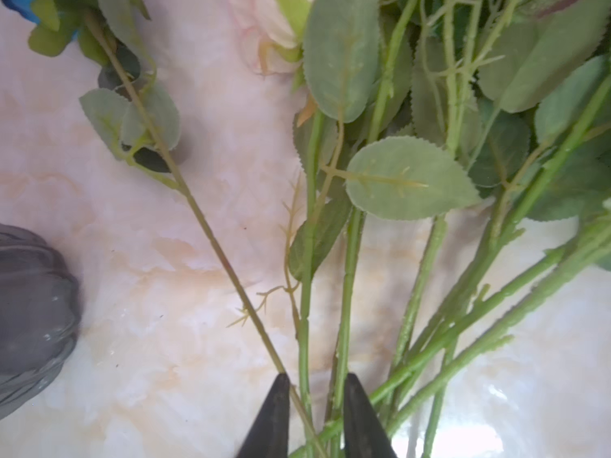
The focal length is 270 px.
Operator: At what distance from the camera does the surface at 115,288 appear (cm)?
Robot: 17.3 centimetres
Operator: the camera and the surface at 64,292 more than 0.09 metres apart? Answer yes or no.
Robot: Yes
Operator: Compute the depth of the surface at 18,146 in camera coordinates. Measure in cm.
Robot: 18.4 centimetres
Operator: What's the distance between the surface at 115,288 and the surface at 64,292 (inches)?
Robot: 0.9 inches
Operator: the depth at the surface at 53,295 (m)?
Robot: 0.152 metres
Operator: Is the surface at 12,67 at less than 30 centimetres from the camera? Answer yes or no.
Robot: Yes
